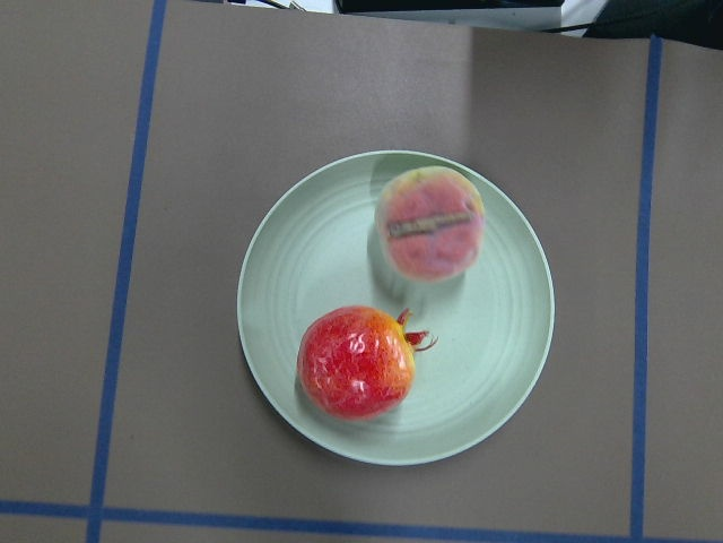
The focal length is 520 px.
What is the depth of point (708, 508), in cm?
40.3
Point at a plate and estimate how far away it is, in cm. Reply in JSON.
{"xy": [314, 260], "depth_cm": 40.5}
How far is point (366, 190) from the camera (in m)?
0.404
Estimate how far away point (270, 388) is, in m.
0.373
